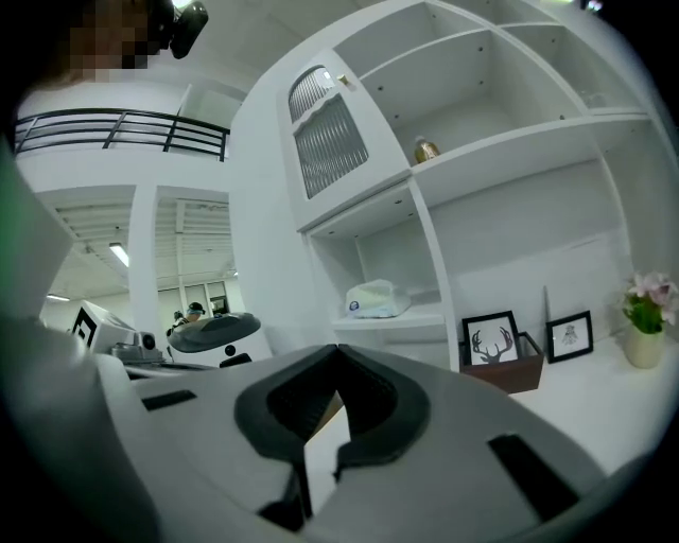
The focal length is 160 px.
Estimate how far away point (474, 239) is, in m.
0.369
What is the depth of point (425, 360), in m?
0.456
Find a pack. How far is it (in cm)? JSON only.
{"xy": [378, 300], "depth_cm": 33.5}
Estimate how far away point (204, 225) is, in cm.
213.5
